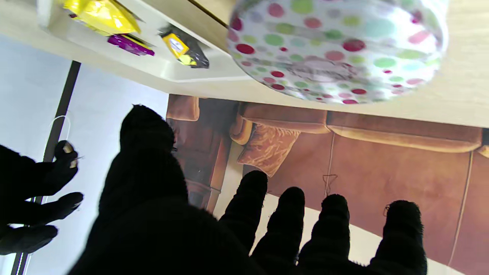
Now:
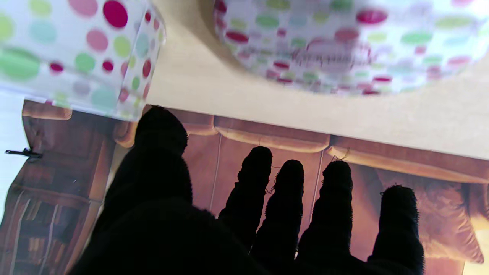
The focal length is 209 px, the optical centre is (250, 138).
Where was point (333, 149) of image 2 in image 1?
[487, 149]
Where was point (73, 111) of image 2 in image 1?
[200, 114]
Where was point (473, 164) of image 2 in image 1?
out of view
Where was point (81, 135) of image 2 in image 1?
[205, 133]
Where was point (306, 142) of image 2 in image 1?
[450, 140]
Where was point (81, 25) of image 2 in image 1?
out of view
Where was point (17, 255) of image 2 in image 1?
hidden
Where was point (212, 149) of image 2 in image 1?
[322, 147]
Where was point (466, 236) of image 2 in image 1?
out of view
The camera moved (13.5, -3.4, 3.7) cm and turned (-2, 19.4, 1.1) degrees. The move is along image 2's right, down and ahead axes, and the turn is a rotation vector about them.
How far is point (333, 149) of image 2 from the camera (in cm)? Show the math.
In image 1: (487, 149)
Lens distortion: too large to triangulate
Depth ≈ 59.3 cm
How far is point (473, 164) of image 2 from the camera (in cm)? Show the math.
In image 1: out of view, so can't triangulate
Depth ≈ 48.9 cm
